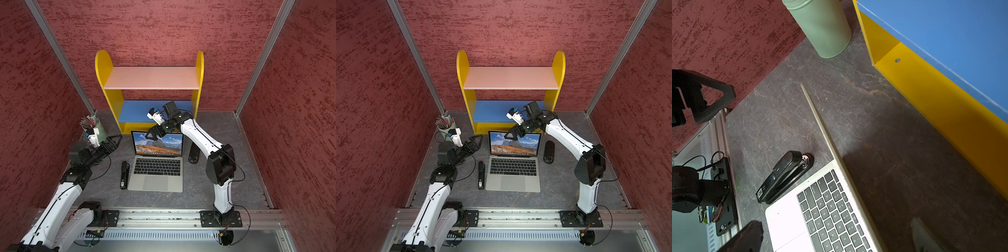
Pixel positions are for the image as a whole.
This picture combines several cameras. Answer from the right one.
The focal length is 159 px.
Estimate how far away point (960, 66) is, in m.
0.152
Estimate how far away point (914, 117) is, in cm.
29.8
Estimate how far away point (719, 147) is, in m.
0.541
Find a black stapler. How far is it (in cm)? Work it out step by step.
Location: (786, 175)
Opposite edges: (757, 198), (806, 153)
Size in pixels = √((806 - 757)² + (198 - 153)²) = 67 px
Real size ≈ 14.7 cm
Distance = focal length · real size / size in pixels = 159 · 14.7 / 67 = 34.9 cm
